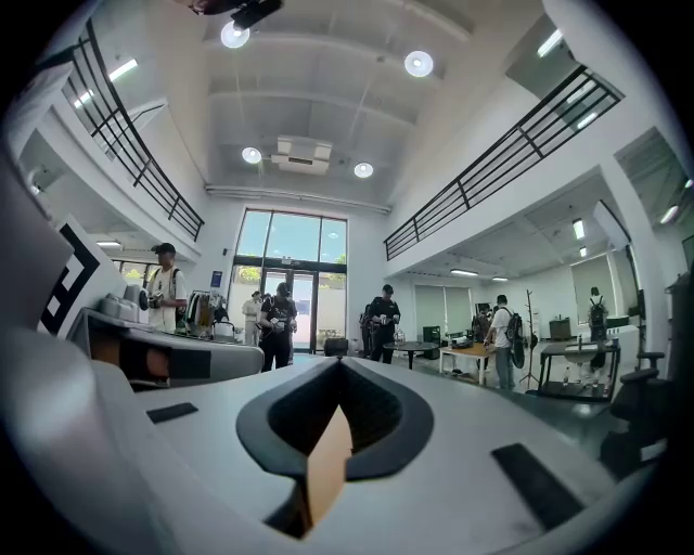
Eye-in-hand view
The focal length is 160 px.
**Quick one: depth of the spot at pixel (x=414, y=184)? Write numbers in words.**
three hundred fifty-seven centimetres

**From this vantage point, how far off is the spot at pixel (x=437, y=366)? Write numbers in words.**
three hundred one centimetres

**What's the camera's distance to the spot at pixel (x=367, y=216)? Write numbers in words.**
four hundred ninety-six centimetres

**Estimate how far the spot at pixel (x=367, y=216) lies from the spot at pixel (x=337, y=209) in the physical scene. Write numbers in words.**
ninety-four centimetres

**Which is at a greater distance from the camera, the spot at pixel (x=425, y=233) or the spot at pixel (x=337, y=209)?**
the spot at pixel (x=337, y=209)

